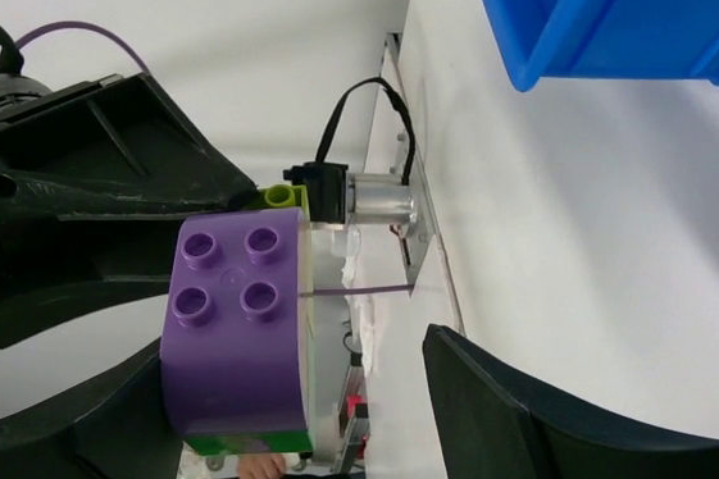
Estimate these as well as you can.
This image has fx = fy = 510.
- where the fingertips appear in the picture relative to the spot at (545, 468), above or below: above
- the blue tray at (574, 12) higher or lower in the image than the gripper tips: higher
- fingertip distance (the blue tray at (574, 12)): 13 cm
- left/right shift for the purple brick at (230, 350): left 2 cm
